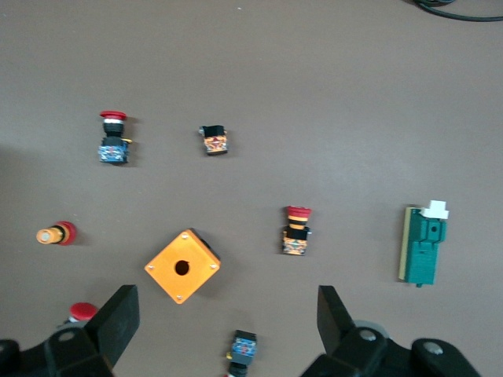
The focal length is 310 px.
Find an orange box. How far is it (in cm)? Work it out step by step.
Location: (187, 262)
Edges: (166, 247), (202, 285)
Apparent size = √((202 - 166)² + (285 - 247)²) = 52 px
Actual size ≈ 7.3 cm
Distance = focal length · actual size / apparent size = 310 · 7.3 / 52 = 43.5 cm
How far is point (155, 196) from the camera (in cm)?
48.9
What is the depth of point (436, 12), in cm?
51.4
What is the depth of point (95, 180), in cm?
48.5
